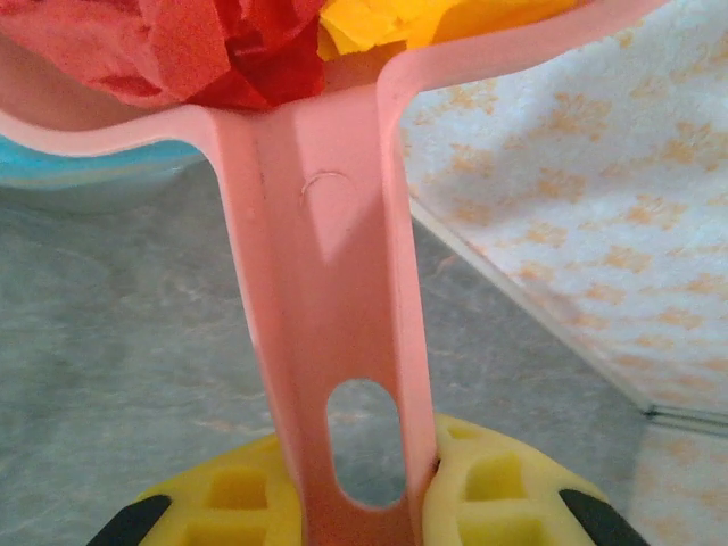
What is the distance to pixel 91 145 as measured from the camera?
6.8 cm

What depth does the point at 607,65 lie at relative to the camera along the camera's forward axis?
334mm

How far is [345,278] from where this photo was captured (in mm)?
73

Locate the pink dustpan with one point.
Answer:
(330,284)

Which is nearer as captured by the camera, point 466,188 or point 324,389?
point 324,389

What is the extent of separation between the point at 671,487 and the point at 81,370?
0.95 metres

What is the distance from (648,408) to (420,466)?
38.67 inches

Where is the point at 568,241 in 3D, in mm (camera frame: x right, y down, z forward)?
(253, -39, 537)

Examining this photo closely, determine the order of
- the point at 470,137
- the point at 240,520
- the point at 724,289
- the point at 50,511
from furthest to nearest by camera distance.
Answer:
the point at 724,289, the point at 470,137, the point at 50,511, the point at 240,520

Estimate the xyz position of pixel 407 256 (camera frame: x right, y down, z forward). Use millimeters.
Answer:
(7, -3, 67)

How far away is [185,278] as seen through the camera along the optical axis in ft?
1.36

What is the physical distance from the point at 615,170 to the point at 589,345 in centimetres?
41.9

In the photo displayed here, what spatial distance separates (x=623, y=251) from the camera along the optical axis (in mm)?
512

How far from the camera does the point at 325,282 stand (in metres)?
0.07

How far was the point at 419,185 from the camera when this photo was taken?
22.04 inches

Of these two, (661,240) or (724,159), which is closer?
(724,159)

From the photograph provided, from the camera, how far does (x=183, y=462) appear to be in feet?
1.31

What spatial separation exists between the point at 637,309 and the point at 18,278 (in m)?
0.70
